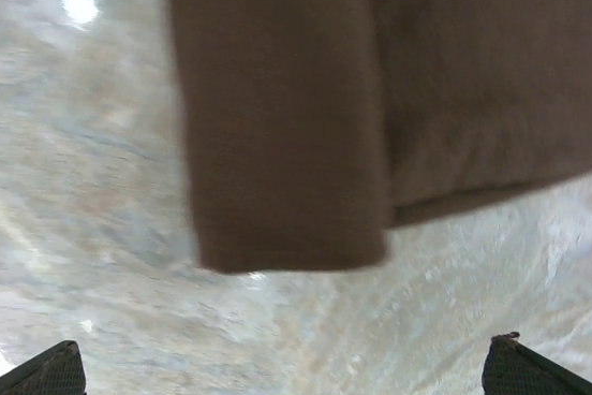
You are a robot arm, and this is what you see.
Does the ribbed brown fabric at pixel column 411, row 91 appear on the left or right relative to the tool tip?
Answer: Should be right.
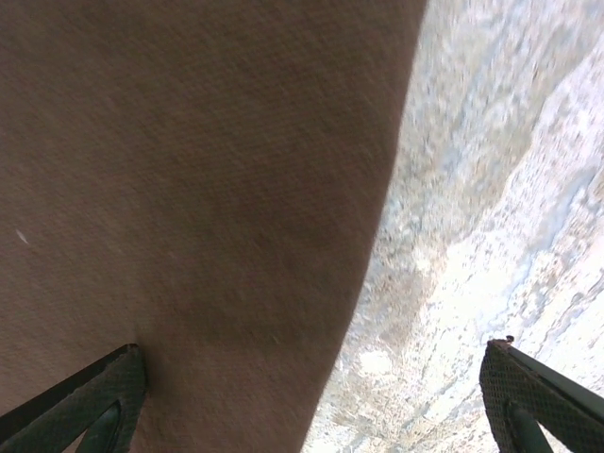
Does the ribbed brown fabric at pixel column 198, row 148 appear on the left or right relative to the tool tip?
Answer: Should be left.
